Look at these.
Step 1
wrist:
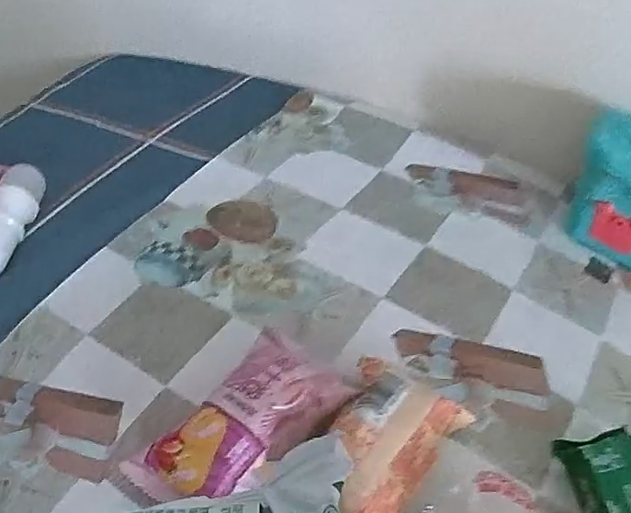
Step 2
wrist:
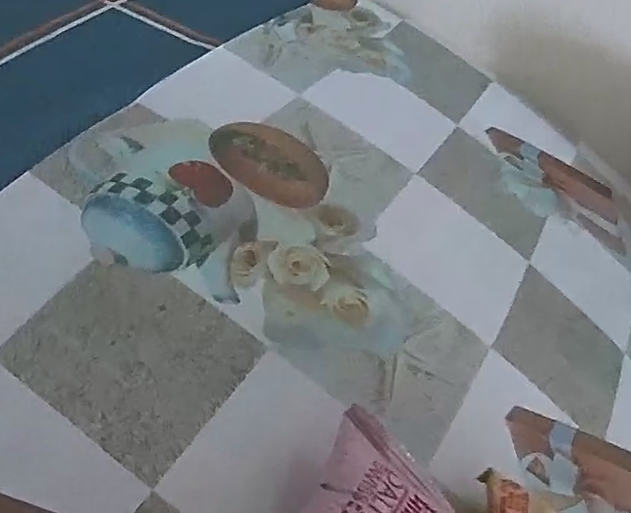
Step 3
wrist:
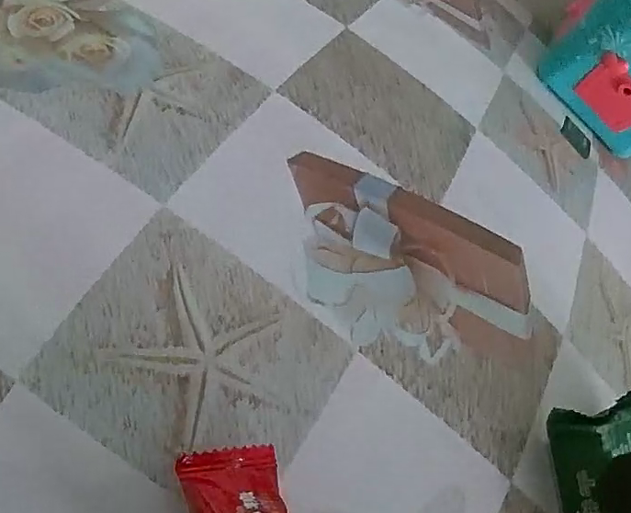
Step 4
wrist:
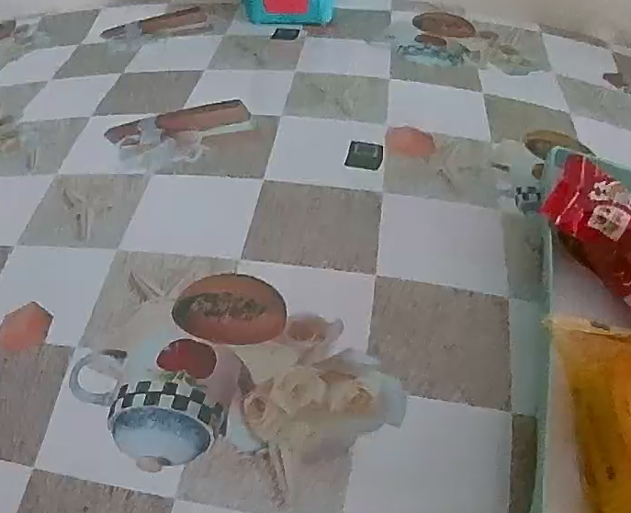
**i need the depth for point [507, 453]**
214 millimetres

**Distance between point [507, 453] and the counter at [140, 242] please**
206 millimetres

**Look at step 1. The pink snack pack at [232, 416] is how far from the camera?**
241 millimetres

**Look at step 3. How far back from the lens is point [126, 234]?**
142 millimetres

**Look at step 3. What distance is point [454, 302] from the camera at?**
179 millimetres

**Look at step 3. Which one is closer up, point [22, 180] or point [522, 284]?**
Point [22, 180]

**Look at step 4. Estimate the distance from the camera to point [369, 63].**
407 millimetres

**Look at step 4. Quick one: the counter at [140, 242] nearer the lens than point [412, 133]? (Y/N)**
Y

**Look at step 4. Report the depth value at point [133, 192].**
315 millimetres

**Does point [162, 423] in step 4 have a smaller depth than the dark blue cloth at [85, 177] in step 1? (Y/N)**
Y

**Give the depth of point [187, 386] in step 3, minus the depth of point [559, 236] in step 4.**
-152 millimetres

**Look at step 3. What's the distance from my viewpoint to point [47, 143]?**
144 millimetres

